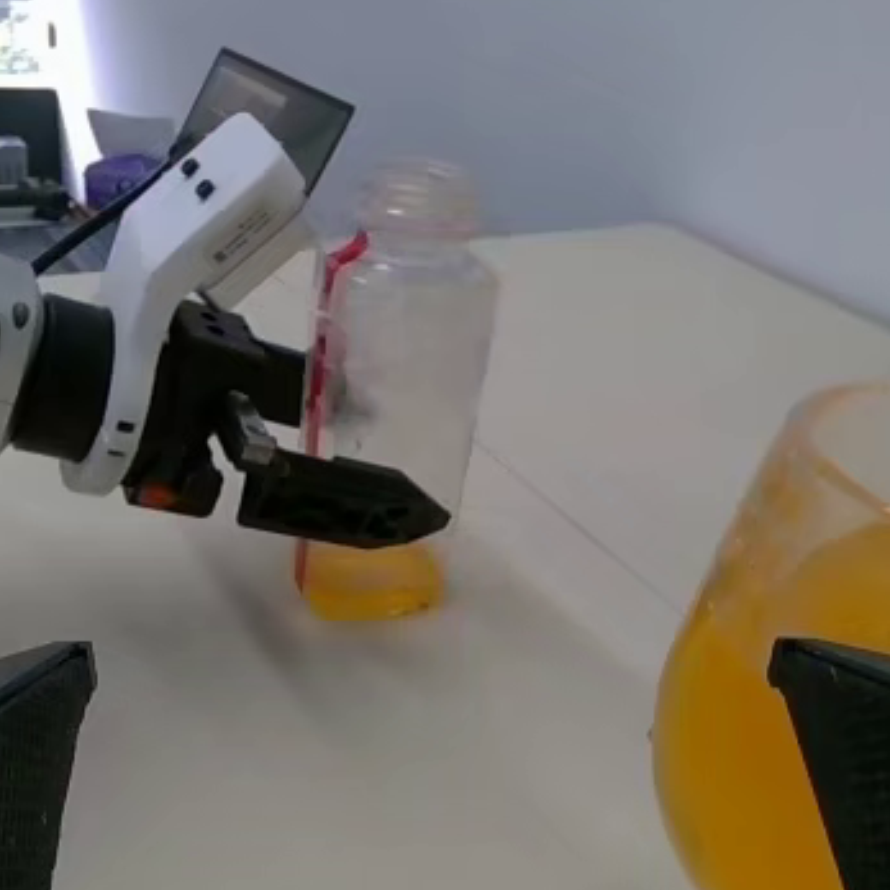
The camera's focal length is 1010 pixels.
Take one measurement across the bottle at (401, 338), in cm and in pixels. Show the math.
Real span ≈ 16.1 cm
Edge pixels: (368, 618), (423, 162)
Apparent span = sqrt((423 - 368)^2 + (618 - 162)^2) = 459 px
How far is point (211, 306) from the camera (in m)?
0.32
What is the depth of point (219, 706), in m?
0.33
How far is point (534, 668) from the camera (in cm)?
36.4
